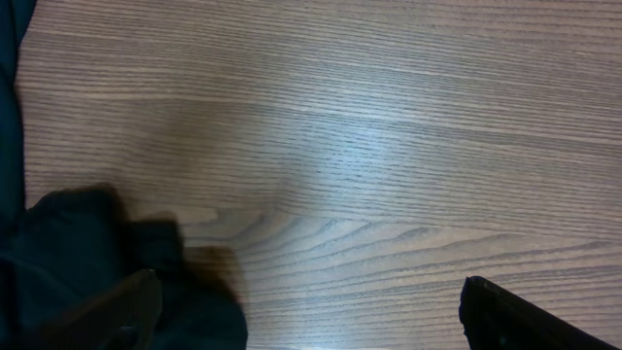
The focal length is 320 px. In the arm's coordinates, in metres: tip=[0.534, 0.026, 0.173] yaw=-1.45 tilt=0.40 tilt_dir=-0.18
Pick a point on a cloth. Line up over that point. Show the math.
Cloth: pixel (72, 244)
Going straight down, the gripper lands at: (285, 199)
Error right in the image ≈ -0.154 m
Error up in the image ≈ -0.028 m
Image right, in the arm's axes = (cos(yaw), sin(yaw)) = (cos(-1.45), sin(-1.45)) = (0.121, -0.993)
Image up, in the arm's axes = (-sin(yaw), cos(yaw)) = (0.993, 0.121)
Move = error right × image right + error up × image up = -0.154 × (0.121, -0.993) + (-0.028) × (0.993, 0.121) = (-0.046, 0.150) m
Target = tip + move = (0.534, 0.026) + (-0.046, 0.150) = (0.488, 0.176) m
Distance to move = √((-0.046)² + 0.150²) = 0.157 m
Lined up already (within 0.02 m)? 0.157 ≥ 0.02, so no
